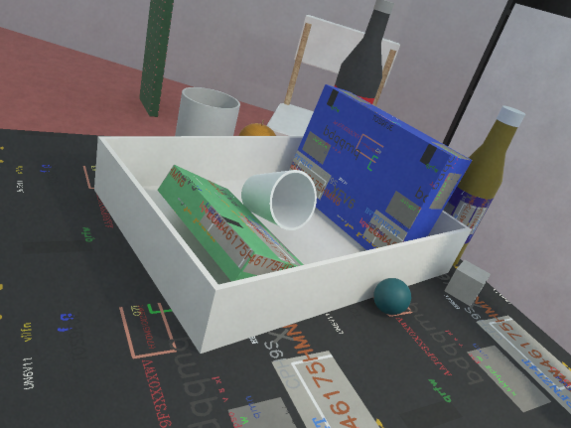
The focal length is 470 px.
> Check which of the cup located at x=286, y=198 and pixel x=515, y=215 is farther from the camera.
pixel x=515, y=215
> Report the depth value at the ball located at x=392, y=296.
52.0 cm
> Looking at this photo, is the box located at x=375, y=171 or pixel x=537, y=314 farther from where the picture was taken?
pixel x=537, y=314
